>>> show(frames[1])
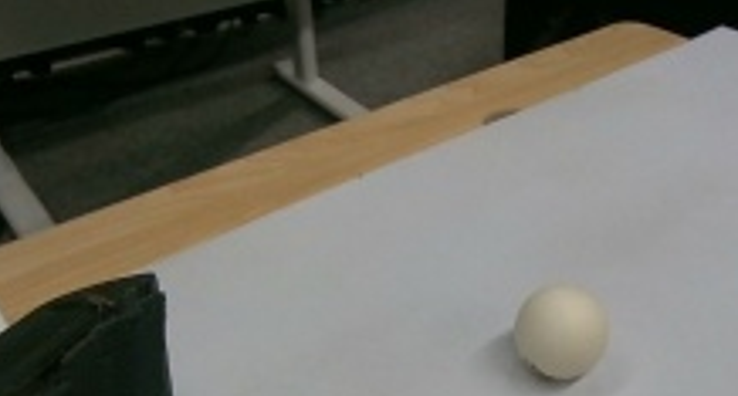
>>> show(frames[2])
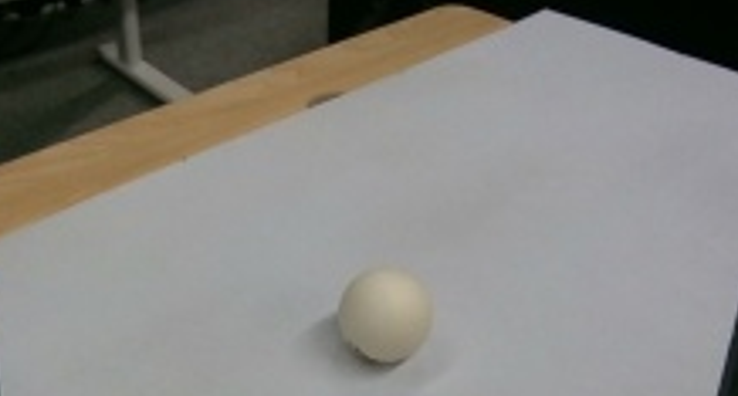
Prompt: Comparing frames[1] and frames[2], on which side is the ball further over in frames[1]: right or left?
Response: right

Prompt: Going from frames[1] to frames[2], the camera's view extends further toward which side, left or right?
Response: right

